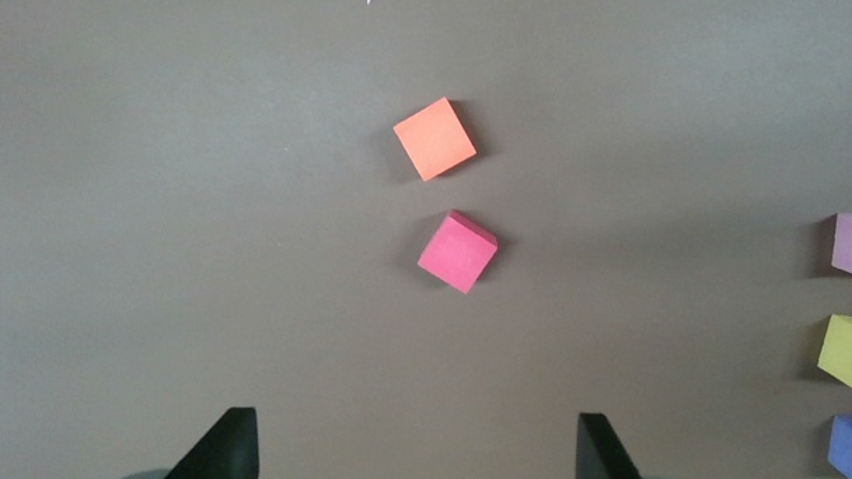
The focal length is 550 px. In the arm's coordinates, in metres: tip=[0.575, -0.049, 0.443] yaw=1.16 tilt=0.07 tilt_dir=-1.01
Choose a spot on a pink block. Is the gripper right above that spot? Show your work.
Pink block: at (458, 251)
Going straight down, the gripper lands at: (459, 239)
Gap right in the image ≈ -0.001 m
Gap up in the image ≈ -0.011 m
Image right, in the arm's axes = (cos(yaw), sin(yaw)) = (cos(1.16), sin(1.16)) = (0.399, 0.917)
Image up, in the arm's axes = (-sin(yaw), cos(yaw)) = (-0.917, 0.399)
Move = gap right × image right + gap up × image up = -0.001 × (0.399, 0.917) + (-0.011) × (-0.917, 0.399) = (0.010, -0.005) m
Goal = tip + move = (0.575, -0.049) + (0.010, -0.005) = (0.585, -0.054) m
Length of the move = √(0.010² + (-0.005)²) = 0.011 m
Lined up (within 0.02 m)? 0.011 < 0.02, so yes
